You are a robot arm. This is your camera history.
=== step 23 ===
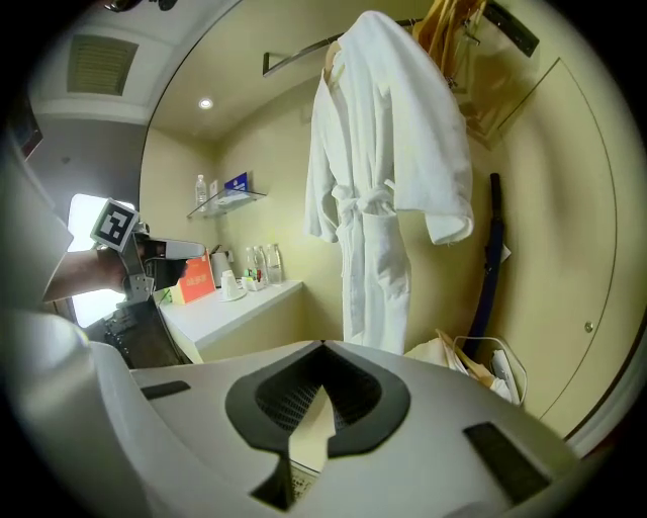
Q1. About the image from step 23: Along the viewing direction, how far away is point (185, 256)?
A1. About 195 mm.

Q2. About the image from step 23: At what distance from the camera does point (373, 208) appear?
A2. About 276 mm.

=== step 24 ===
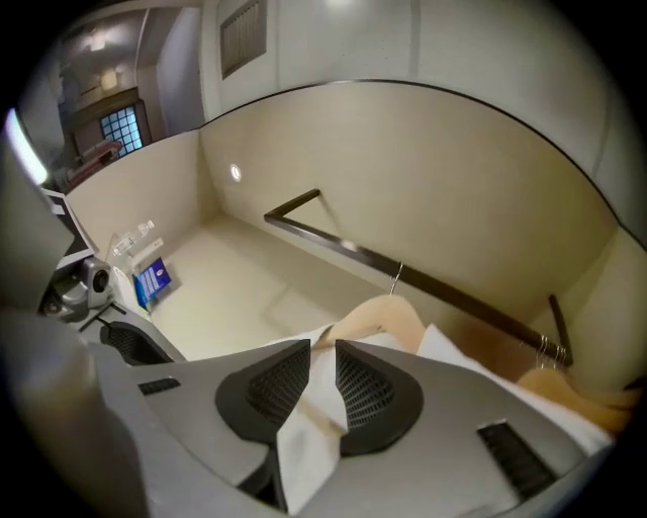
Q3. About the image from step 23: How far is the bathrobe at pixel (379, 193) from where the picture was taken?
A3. About 262 mm.

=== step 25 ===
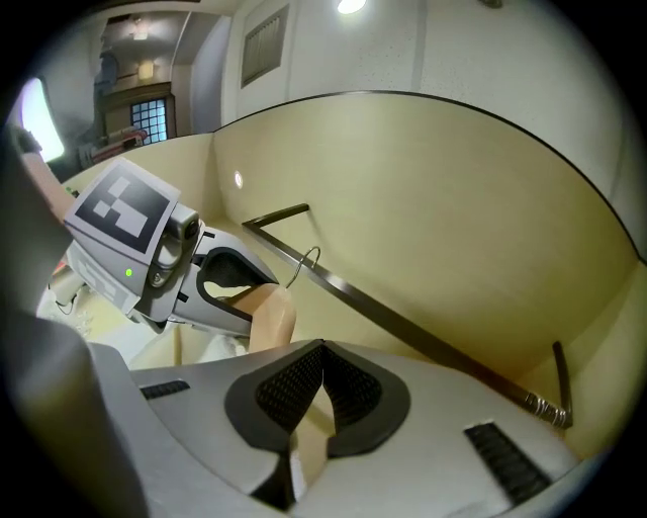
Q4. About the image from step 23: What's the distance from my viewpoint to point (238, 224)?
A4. About 926 mm.

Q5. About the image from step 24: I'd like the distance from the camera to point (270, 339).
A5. About 389 mm.

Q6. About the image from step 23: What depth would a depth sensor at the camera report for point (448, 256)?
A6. About 501 mm.

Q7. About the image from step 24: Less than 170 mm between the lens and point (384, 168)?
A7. No.

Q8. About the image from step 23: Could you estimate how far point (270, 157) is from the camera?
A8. About 738 mm.

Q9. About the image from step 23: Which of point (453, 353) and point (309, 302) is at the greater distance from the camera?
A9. Point (309, 302).

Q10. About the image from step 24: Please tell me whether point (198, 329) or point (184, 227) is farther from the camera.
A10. Point (184, 227).

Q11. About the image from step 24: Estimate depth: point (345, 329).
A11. About 187 mm.

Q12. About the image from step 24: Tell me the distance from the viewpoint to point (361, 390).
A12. About 71 mm.

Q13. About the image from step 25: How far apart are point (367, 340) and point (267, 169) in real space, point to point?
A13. About 654 mm.

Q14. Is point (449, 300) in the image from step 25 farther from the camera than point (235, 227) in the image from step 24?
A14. No.

